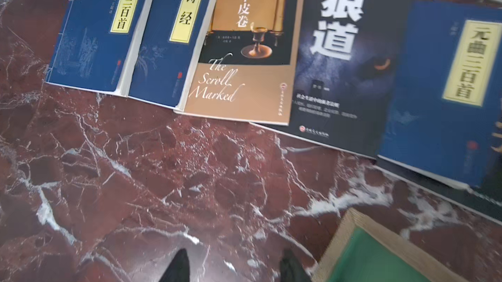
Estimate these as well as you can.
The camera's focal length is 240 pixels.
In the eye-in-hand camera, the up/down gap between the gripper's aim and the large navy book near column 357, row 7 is 80 millimetres up.
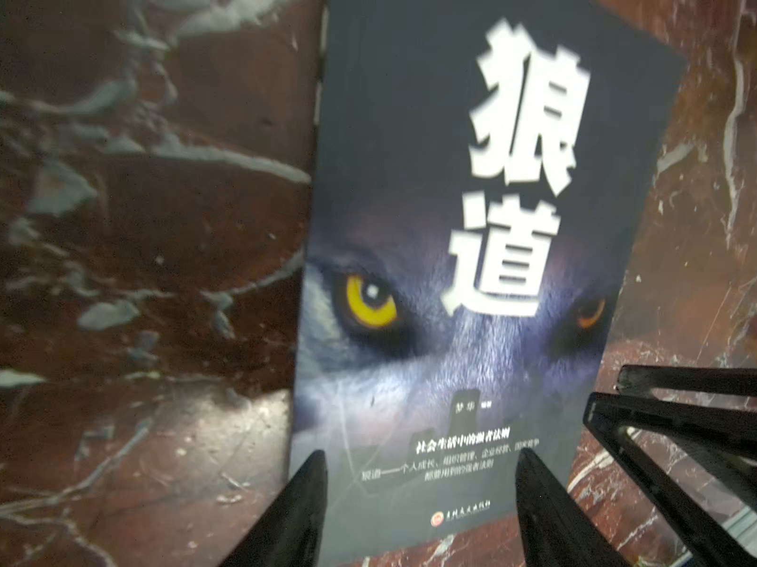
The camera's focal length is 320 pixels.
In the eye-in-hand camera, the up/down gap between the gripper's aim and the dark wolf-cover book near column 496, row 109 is 89 millimetres up.
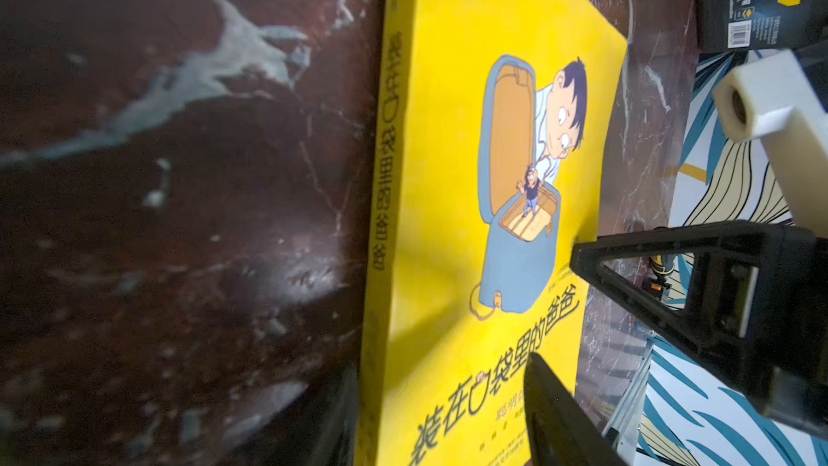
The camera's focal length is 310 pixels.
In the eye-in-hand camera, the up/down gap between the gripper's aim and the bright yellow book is 79 millimetres up.
